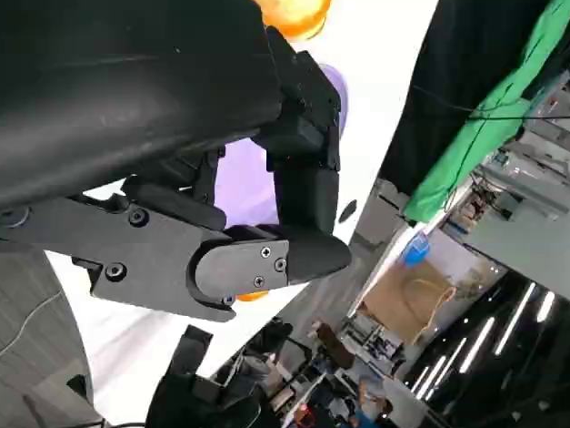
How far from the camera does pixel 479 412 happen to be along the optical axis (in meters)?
3.639

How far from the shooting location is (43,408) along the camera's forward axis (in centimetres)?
138.0

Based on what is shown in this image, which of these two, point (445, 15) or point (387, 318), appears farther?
point (387, 318)

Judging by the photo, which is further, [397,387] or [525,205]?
[397,387]

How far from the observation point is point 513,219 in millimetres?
1144

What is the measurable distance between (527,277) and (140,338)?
3.493 feet

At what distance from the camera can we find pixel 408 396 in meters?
4.050

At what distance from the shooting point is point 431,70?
66.4cm

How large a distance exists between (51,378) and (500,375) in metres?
4.022

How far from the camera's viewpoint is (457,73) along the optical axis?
0.647 metres

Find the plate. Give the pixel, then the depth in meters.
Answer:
(246, 182), 0.369 meters

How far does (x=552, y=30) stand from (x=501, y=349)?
4007 mm

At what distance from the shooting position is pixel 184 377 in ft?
1.060

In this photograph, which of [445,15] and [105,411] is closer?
[105,411]

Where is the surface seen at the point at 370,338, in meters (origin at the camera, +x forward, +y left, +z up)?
(3.999, -0.959, -1.399)

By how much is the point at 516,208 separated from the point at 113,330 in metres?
1.246

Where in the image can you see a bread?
(292, 11)

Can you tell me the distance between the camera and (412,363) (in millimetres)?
4410

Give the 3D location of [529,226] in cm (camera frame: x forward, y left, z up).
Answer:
(111.2, -77.0, -3.9)
